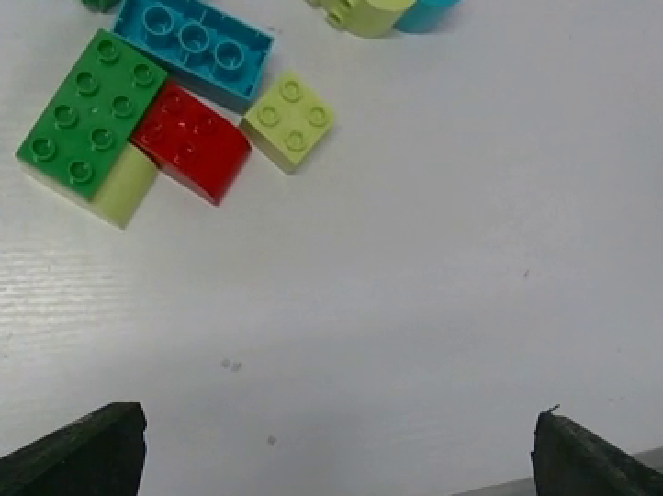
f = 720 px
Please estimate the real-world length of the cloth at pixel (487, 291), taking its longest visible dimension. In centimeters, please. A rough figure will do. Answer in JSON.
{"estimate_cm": null}
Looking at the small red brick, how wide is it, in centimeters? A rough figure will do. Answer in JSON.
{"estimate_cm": 5}
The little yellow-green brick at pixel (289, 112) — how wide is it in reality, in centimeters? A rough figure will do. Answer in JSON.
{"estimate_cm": 3}
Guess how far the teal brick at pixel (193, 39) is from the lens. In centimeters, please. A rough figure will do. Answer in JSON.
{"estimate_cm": 32}
